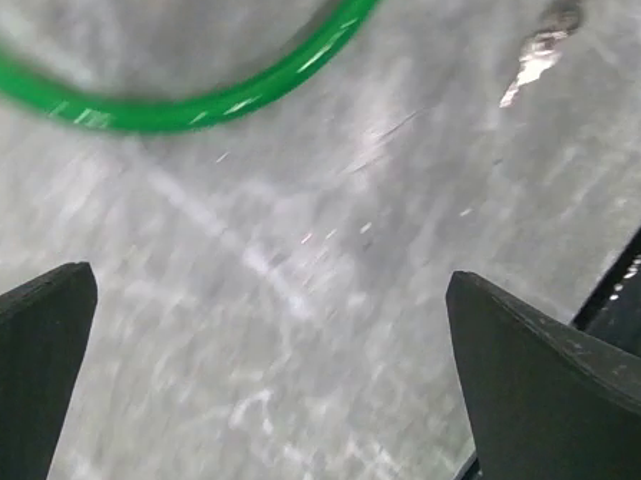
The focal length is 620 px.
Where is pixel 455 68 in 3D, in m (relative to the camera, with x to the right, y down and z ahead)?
(0.054, -0.069, 0.246)

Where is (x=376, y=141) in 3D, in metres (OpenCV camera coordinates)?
(0.023, -0.041, 0.253)

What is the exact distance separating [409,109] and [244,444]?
0.579 ft

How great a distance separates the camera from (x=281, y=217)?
0.850ft

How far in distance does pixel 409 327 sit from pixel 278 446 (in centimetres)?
8.8

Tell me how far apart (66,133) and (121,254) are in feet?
0.176

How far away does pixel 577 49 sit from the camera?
9.92 inches

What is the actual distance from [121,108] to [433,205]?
135 millimetres

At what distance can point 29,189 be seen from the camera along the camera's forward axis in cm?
23.6

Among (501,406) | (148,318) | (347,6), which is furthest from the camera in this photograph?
(148,318)

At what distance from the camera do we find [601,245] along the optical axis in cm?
29.2

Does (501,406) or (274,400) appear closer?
(501,406)

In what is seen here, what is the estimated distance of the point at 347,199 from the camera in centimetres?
26.1

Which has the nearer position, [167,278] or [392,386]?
[167,278]

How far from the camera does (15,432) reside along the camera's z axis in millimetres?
108

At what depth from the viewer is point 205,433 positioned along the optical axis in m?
0.297

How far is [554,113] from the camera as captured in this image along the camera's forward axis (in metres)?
0.262

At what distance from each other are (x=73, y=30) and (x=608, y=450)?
0.212 m

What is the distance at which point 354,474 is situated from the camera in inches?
12.71

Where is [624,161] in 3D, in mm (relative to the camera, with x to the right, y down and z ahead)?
(134, -35, 276)

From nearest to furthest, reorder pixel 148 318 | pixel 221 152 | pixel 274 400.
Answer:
1. pixel 221 152
2. pixel 148 318
3. pixel 274 400

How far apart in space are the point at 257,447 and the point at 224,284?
0.091m

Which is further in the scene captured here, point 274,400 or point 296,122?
point 274,400
